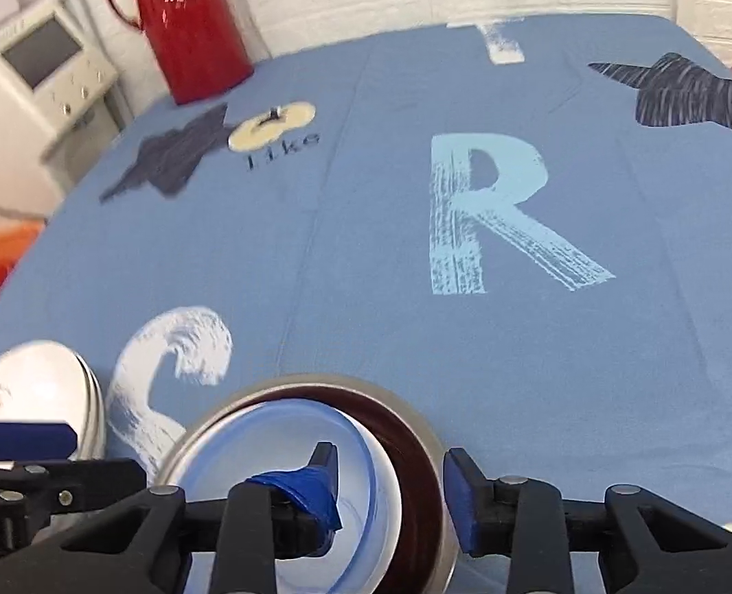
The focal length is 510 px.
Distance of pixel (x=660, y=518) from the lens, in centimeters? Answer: approximately 7.3 cm
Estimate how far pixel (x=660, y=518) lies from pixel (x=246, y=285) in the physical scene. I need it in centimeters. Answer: approximately 33.9 cm
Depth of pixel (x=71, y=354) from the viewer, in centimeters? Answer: approximately 31.0 cm
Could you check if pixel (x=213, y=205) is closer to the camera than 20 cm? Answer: no
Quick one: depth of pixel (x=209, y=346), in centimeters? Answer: approximately 34.3 cm
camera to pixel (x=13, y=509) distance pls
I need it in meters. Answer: approximately 0.106 m
